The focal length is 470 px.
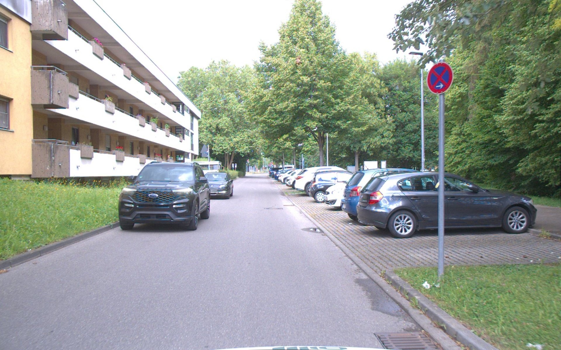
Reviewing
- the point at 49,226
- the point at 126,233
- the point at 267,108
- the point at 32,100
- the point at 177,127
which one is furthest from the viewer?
the point at 177,127

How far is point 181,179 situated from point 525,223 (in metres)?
9.00

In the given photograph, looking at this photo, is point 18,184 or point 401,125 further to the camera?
point 401,125

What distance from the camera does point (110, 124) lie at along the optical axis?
92.4 ft

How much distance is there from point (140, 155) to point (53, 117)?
11322mm

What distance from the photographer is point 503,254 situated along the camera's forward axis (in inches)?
325

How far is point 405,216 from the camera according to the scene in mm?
10560

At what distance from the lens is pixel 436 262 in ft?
25.7

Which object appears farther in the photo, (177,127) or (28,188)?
(177,127)

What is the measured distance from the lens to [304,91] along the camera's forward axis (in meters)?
28.5

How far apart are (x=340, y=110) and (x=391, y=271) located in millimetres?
23107

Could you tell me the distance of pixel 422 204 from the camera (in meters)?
10.5

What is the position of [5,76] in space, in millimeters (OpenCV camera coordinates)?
(-9749, -3170, 16454)

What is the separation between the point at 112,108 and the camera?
1115 inches

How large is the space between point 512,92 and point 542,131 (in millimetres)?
1601

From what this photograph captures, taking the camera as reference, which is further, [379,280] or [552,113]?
[552,113]

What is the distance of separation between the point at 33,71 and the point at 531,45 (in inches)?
849

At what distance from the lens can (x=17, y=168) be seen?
17174 mm

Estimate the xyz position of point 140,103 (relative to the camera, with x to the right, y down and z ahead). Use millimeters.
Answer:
(-11320, -5095, 36960)

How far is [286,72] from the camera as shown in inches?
1108

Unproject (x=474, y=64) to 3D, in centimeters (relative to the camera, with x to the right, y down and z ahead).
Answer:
(1191, -647, 2958)

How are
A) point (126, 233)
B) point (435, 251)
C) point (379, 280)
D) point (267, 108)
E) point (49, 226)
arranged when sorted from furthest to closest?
1. point (267, 108)
2. point (126, 233)
3. point (49, 226)
4. point (435, 251)
5. point (379, 280)

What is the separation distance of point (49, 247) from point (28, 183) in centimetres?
900
